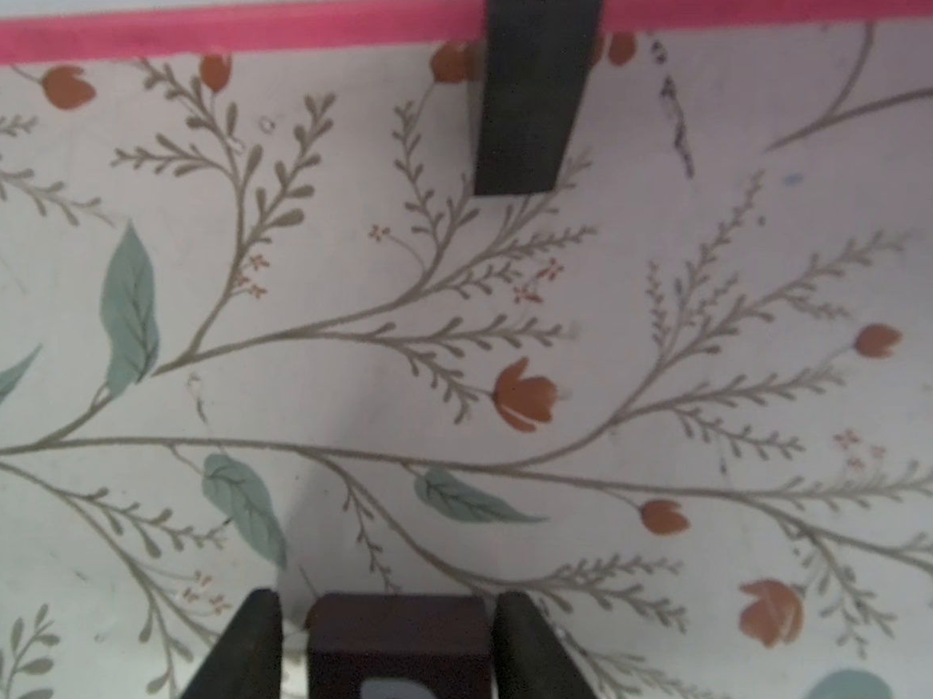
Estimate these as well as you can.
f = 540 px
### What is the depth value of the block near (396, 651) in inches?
approximately 3.3in

